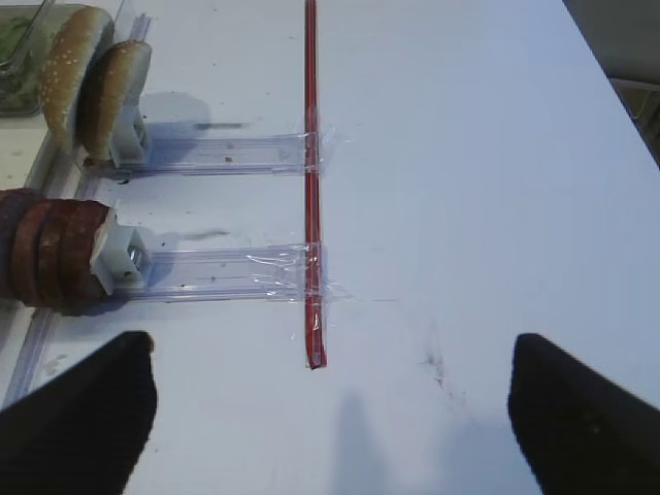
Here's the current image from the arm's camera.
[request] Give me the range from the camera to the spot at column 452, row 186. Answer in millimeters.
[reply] Approx. 345 mm
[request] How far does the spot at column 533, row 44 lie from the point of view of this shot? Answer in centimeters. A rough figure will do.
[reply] Approx. 44 cm
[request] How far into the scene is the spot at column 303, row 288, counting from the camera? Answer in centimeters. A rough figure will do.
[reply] Approx. 30 cm
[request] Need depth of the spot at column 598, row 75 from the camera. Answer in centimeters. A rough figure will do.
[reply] Approx. 42 cm
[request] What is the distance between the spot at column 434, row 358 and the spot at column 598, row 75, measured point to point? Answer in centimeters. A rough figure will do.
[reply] Approx. 30 cm
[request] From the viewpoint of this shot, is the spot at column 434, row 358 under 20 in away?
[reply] Yes
